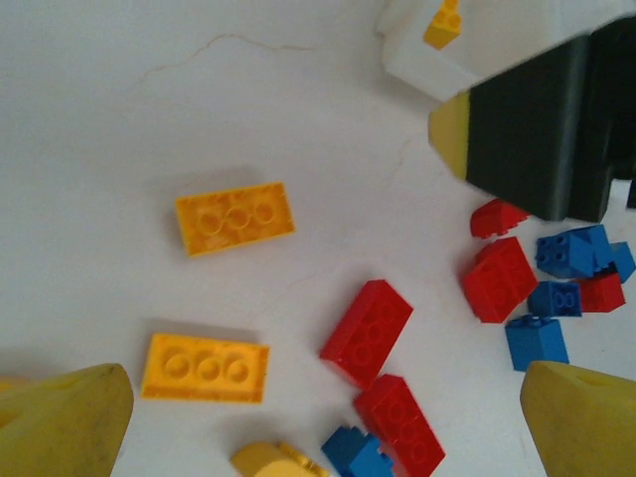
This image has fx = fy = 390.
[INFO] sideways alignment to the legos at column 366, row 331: 0.027 meters to the right
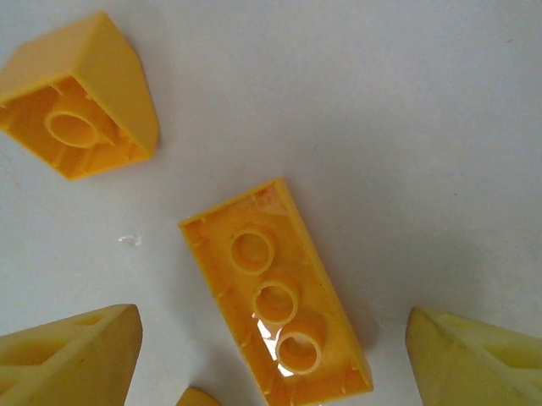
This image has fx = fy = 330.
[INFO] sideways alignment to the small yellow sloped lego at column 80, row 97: 0.050 meters to the left
